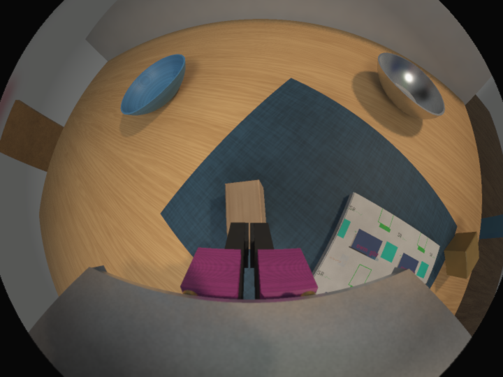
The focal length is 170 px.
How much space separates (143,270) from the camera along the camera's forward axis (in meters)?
0.174

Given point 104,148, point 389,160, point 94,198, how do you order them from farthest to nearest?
1. point 104,148
2. point 94,198
3. point 389,160

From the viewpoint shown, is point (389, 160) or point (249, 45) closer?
point (389, 160)

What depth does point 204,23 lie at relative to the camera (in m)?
0.322

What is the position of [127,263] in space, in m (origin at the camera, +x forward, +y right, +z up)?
(0.181, -0.186, -0.113)

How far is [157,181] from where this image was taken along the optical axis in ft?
0.650

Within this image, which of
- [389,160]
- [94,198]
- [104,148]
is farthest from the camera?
[104,148]

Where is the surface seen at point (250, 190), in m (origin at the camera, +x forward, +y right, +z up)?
(0.137, -0.001, -0.001)

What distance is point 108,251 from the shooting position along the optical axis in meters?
0.194

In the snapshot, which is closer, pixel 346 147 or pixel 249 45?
pixel 346 147

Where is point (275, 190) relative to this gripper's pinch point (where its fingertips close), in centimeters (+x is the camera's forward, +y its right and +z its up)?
(5.5, 2.6, 3.1)

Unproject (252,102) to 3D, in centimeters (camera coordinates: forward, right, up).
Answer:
(19.7, 0.1, 11.3)

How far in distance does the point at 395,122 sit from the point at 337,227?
6.73 inches

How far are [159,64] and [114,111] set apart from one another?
7.21 inches

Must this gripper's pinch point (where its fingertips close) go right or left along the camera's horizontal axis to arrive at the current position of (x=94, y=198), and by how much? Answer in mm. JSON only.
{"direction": "left", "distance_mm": 324}

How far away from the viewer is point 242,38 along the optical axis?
0.251 metres

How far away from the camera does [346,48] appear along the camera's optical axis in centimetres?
19.7

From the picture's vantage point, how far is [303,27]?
0.232 m

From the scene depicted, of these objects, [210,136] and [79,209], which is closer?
[210,136]

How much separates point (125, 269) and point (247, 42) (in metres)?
0.458

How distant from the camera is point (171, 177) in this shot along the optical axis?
194mm

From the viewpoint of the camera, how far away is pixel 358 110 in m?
0.167

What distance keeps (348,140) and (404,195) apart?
0.312 feet

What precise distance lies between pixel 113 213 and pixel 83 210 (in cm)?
15.7

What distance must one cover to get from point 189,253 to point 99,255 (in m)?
0.224

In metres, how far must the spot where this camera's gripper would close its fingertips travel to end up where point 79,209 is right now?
0.439
